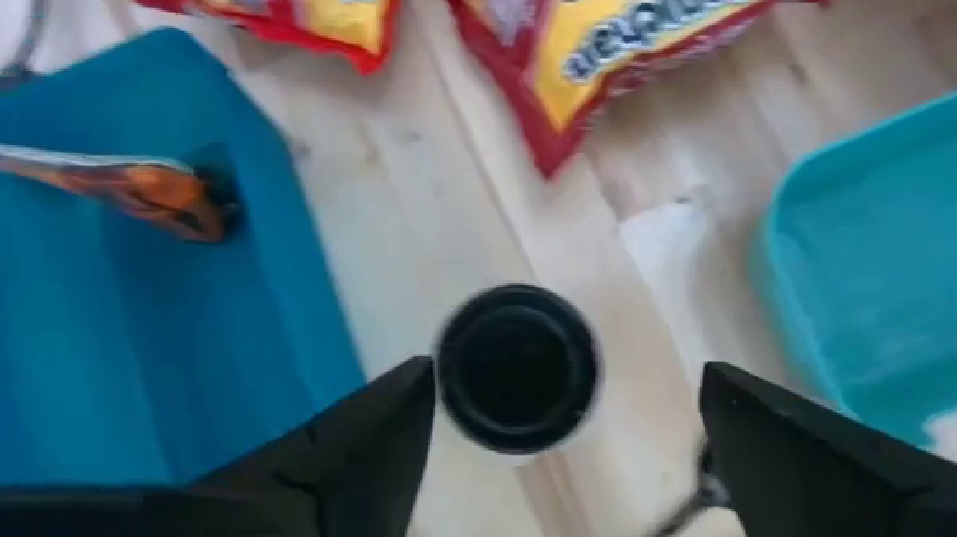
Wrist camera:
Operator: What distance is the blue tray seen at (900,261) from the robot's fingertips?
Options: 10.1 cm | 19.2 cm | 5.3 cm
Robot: 19.2 cm
